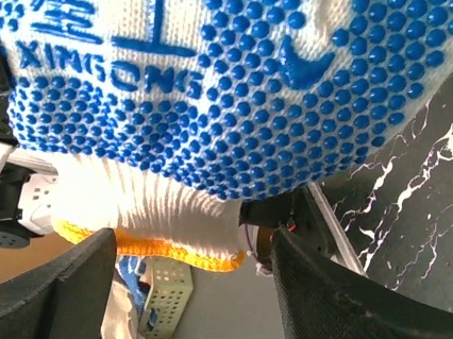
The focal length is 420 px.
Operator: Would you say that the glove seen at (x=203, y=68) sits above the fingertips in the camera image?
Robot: Yes
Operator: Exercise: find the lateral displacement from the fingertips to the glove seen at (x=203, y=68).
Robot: Right 0.3cm
